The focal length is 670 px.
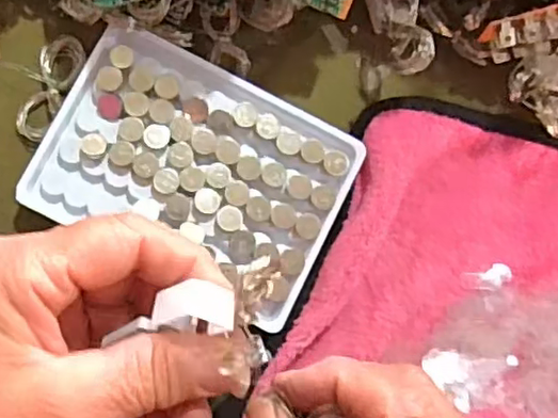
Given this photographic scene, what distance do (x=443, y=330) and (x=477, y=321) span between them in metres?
0.016

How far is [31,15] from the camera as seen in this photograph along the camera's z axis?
0.999 feet

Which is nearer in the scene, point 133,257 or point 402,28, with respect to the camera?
point 133,257

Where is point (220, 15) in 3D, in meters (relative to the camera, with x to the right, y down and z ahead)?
(-0.027, -0.090, 0.308)

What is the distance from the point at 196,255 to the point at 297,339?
0.291 ft

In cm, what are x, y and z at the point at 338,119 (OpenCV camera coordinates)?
(2.8, -4.3, 32.7)

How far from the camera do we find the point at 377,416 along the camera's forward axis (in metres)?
0.214

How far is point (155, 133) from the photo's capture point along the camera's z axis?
0.951 ft

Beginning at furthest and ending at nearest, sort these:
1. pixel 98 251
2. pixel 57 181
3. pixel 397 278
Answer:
1. pixel 397 278
2. pixel 57 181
3. pixel 98 251

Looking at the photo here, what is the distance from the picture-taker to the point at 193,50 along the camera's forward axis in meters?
0.305

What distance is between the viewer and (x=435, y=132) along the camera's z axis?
31.5 cm

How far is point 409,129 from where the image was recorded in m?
0.307

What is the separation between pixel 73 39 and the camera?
30.0 cm

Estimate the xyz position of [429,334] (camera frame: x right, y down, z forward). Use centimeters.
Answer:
(6.8, 5.7, 32.2)

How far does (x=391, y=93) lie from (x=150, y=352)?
0.181 meters

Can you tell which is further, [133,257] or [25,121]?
[25,121]

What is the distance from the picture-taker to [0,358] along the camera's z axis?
0.191 m

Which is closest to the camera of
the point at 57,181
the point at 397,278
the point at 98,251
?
the point at 98,251

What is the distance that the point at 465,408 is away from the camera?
321 millimetres

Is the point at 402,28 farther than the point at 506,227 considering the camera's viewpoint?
No

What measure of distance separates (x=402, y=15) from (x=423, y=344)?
0.488ft

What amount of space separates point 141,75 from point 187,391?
0.141 meters

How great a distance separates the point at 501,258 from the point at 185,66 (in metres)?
0.172
